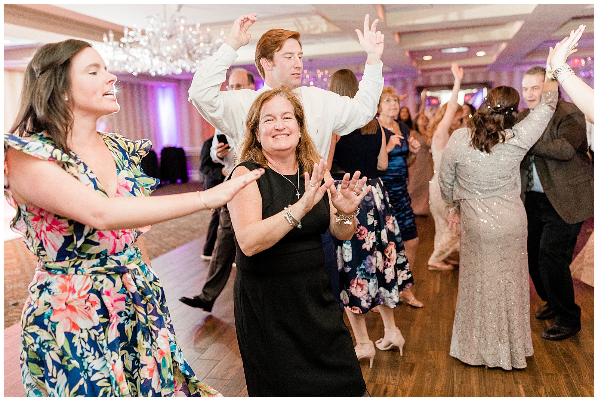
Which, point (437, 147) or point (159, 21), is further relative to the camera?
point (159, 21)

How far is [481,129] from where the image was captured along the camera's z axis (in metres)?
2.59

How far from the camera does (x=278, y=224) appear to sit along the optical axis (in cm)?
156

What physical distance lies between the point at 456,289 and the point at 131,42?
18.9 ft

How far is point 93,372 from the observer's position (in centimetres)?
129

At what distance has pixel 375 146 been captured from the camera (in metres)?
2.93

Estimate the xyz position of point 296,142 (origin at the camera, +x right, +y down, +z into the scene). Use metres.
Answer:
(-0.01, -0.21, 1.81)

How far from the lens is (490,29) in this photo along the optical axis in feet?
30.0

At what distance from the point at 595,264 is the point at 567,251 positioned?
1602 millimetres

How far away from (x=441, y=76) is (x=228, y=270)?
13.2m

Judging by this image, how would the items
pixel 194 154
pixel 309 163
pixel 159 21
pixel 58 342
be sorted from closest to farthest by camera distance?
1. pixel 58 342
2. pixel 309 163
3. pixel 159 21
4. pixel 194 154

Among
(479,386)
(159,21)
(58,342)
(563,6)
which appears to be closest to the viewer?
(58,342)

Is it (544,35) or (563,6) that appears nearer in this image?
(563,6)

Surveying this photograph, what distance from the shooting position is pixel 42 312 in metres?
1.29

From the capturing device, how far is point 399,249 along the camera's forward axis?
304 cm

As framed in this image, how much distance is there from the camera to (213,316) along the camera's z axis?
3.71 metres

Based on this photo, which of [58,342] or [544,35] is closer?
[58,342]

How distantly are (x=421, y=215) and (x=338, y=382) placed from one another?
605 centimetres

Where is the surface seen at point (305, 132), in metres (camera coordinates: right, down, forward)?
(0.03, -0.26, 1.93)

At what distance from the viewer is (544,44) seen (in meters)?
10.6

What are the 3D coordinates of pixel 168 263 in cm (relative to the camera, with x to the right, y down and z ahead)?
(-138, 66, 529)

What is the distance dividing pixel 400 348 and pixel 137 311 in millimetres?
1969

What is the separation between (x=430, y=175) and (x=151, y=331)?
643cm
